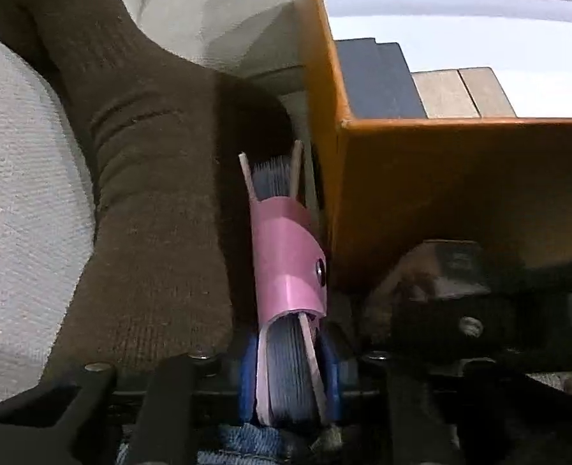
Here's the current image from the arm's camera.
Is the camera closer to point column 124, row 205 than to point column 562, row 226? Return a boolean.
False

Camera-to-point column 168, row 379 range? (in centimeters) Tell me briefly.
The depth is 8.9 cm.

Seen from the camera, which is farther off, point column 428, row 215 or point column 268, row 150? Tell me briefly.
Point column 268, row 150.

